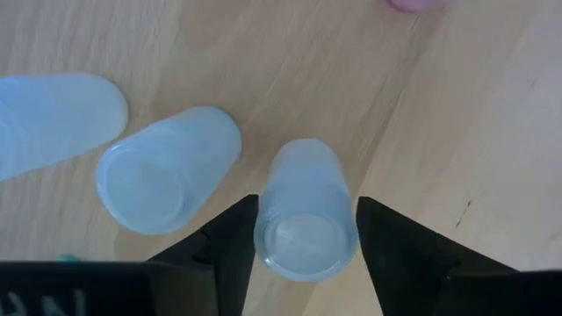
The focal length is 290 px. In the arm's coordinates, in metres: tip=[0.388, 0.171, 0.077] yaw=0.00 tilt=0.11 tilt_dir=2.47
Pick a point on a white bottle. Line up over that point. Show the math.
White bottle: pixel (302, 211)
Spot straight below the gripper: (309, 210)
Error right in the image ≈ -0.002 m
Error up in the image ≈ 0.013 m
Image right, in the arm's axes = (cos(yaw), sin(yaw)) = (cos(0.00), sin(0.00)) = (1.000, 0.000)
Image up, in the arm's axes = (-sin(yaw), cos(yaw)) = (0.000, 1.000)
Move = error right * image right + error up * image up = -0.002 * (1.000, 0.000) + 0.013 * (0.000, 1.000) = (-0.002, 0.013) m
New position = tip + move = (0.388, 0.171) + (-0.002, 0.013) = (0.386, 0.184) m
Distance to move = sqrt((-0.002)^2 + 0.013^2) = 0.013 m
Lined up to begin with (within 0.02 m)? 0.013 < 0.02, so yes
